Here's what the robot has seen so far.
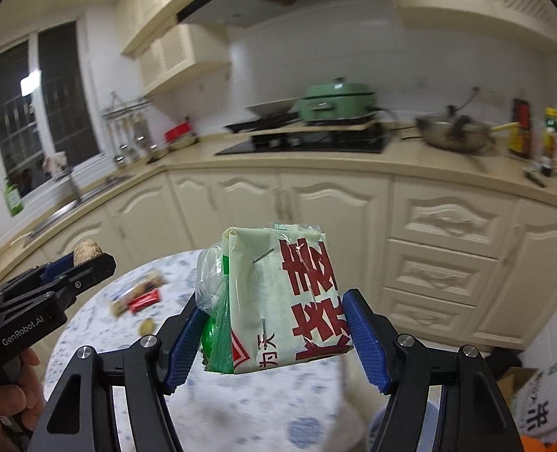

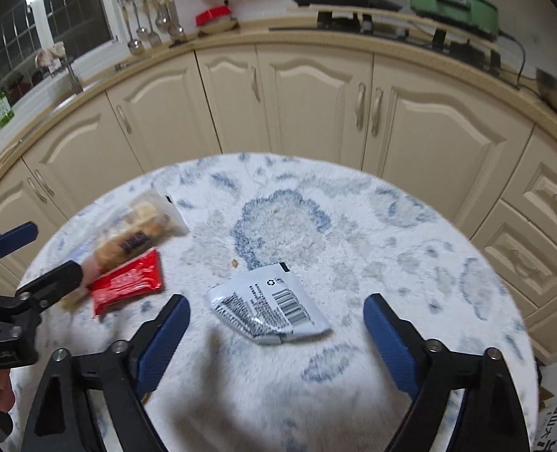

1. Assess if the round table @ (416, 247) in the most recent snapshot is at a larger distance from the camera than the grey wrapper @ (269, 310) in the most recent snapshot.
Yes
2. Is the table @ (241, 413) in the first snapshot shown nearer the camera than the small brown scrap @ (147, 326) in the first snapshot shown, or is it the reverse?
table
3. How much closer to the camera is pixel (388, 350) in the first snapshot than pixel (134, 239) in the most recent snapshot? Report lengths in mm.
96
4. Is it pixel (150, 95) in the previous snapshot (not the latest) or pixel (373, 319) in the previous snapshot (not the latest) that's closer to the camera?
pixel (373, 319) in the previous snapshot (not the latest)
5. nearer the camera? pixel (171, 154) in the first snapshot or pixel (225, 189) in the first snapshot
pixel (225, 189) in the first snapshot
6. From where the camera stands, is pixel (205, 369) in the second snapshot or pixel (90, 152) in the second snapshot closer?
pixel (205, 369) in the second snapshot
